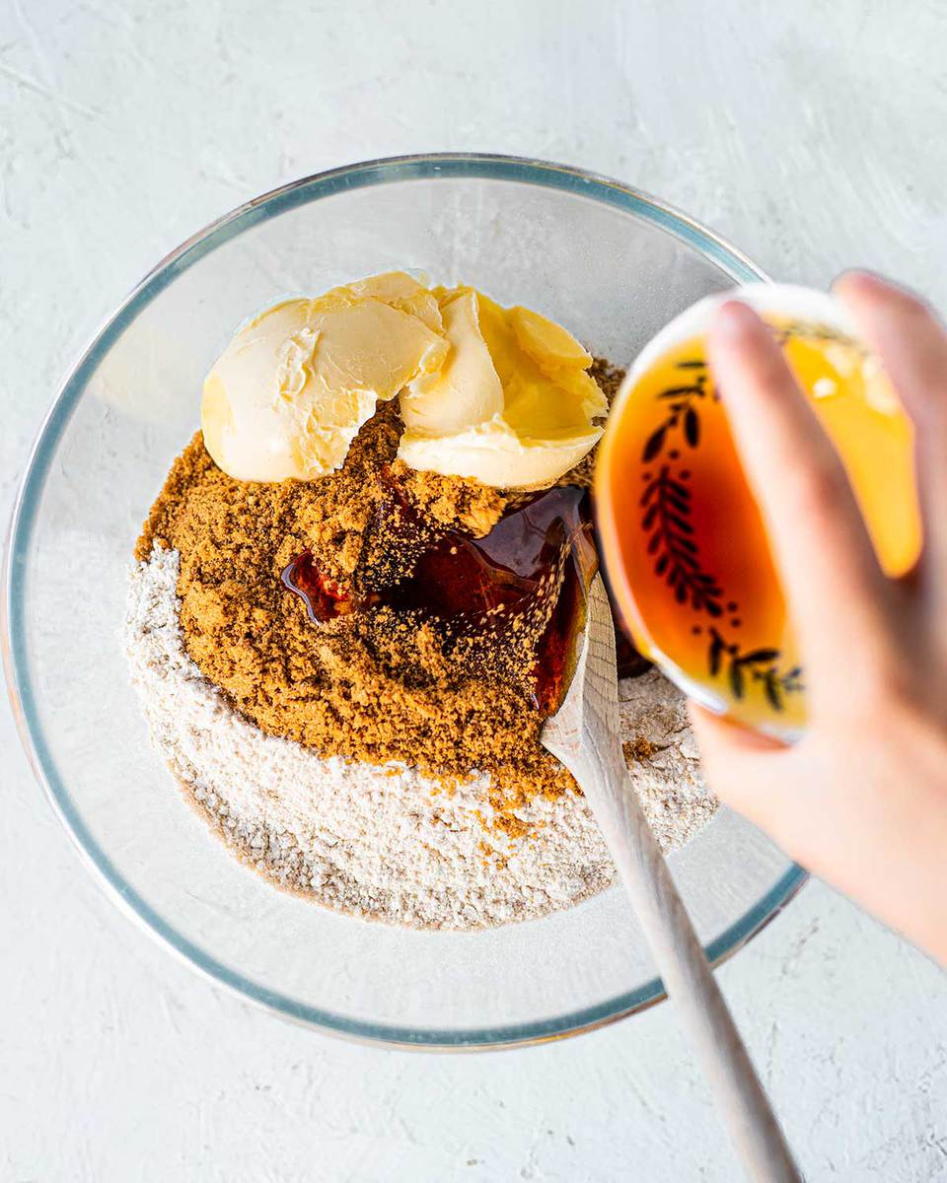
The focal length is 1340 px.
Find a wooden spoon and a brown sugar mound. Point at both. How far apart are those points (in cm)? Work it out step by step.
Wooden spoon: at (659, 892), depth ≈ 35.8 cm
Brown sugar mound: at (356, 650), depth ≈ 38.9 cm
Difference across the image ≈ 10.5 cm
Depth difference = 38.9 - 35.8 = 3.1 cm
Distance = √(difference across the image² + depth difference²) = √(10.5² + 3.1²) = 10.9 cm
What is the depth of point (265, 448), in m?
0.382
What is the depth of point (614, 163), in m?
0.482
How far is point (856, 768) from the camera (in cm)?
26.5
